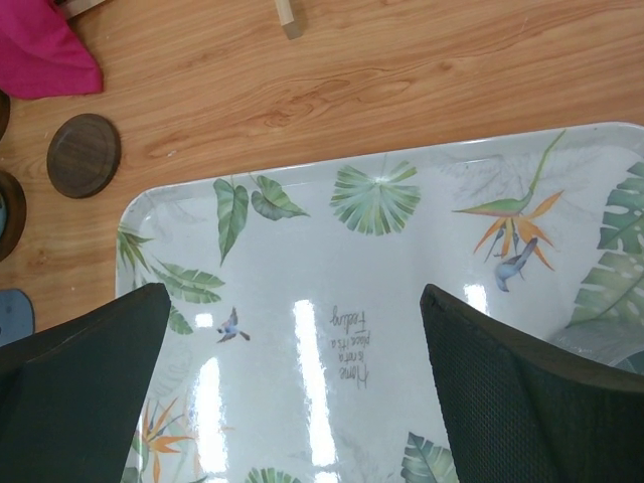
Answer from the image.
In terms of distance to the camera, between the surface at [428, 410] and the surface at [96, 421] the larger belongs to the surface at [428, 410].
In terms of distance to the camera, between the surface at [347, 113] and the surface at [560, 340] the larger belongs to the surface at [347, 113].
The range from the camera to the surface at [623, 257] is 30.2 cm.
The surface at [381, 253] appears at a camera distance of 34.2 cm.
